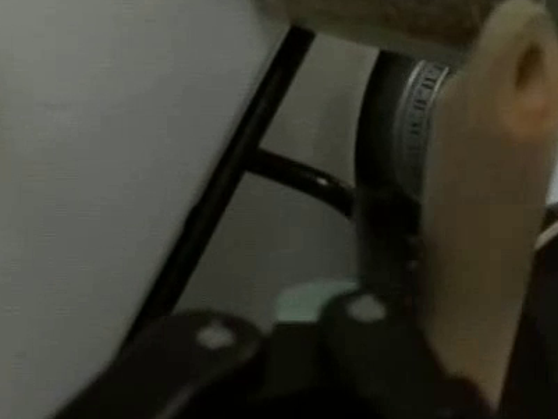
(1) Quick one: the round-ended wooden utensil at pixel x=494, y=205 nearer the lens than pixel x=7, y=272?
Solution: Yes.
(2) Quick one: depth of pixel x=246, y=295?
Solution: 27.0 cm, roughly.
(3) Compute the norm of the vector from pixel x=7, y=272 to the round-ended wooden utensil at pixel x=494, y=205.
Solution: About 10.4 cm, straight-line.
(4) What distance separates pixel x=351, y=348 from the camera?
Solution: I'd say 11.9 cm.
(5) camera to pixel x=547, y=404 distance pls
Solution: Roughly 32.5 cm.
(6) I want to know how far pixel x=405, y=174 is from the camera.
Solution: About 33.0 cm from the camera.
